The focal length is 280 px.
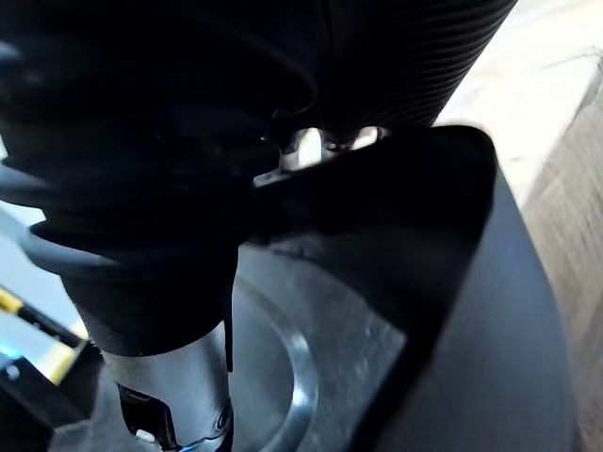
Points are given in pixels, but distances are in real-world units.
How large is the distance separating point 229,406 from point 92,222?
0.251ft

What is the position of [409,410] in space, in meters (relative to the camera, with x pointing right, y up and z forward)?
(0.035, -0.052, 0.086)

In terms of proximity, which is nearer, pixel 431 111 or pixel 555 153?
pixel 431 111

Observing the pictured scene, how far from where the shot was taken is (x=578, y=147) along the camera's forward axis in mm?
184

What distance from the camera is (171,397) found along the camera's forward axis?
82mm

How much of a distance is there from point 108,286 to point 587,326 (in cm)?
18.8

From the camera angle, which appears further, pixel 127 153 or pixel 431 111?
pixel 431 111

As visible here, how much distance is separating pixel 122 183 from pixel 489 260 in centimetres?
11.0

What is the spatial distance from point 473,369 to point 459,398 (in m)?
0.01

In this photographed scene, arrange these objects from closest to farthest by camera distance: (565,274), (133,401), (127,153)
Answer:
(127,153) → (133,401) → (565,274)

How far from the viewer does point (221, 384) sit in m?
0.09

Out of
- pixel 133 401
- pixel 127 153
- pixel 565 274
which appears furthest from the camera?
pixel 565 274

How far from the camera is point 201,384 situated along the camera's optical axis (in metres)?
0.09

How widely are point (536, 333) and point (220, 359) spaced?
0.353ft

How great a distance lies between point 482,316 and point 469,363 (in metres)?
0.02

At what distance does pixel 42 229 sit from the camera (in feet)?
0.18

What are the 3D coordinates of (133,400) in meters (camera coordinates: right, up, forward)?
(-0.046, -0.046, 0.080)

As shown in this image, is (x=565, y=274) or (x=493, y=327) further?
(x=565, y=274)

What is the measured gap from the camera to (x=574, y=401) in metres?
0.09

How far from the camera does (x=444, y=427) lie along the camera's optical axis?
85 mm

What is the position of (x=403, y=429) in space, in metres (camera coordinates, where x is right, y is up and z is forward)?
(0.032, -0.056, 0.084)

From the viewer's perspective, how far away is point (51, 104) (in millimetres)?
38

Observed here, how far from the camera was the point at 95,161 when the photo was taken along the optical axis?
0.04m
